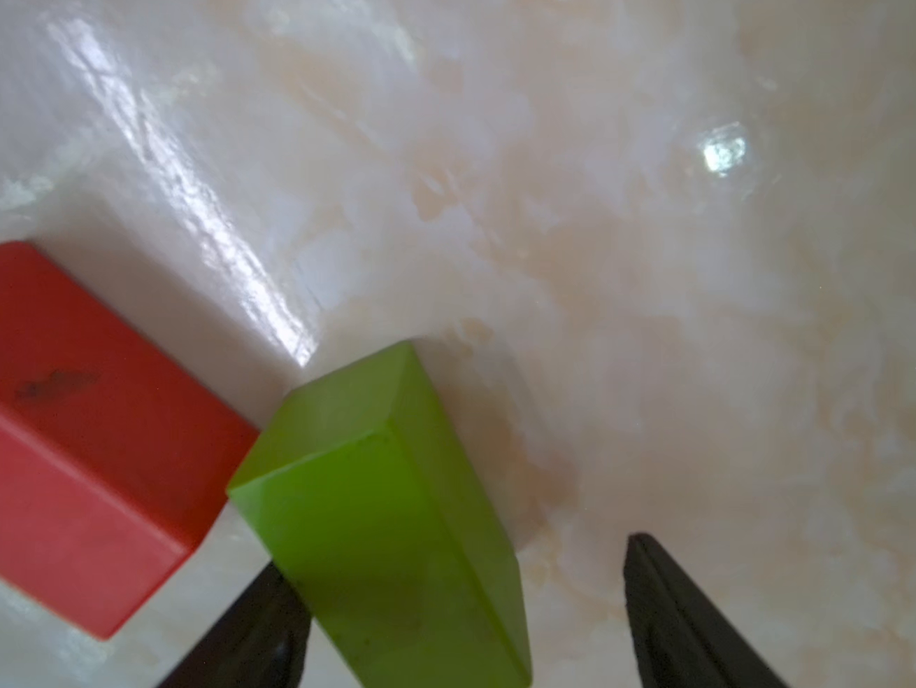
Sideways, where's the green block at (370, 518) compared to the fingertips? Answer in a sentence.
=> The arm's lateral step to align the jaws with the green block at (370, 518) is 0.016 metres left.
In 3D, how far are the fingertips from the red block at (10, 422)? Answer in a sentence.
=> From the fingertips, the distance to the red block at (10, 422) comes to 0.081 metres.
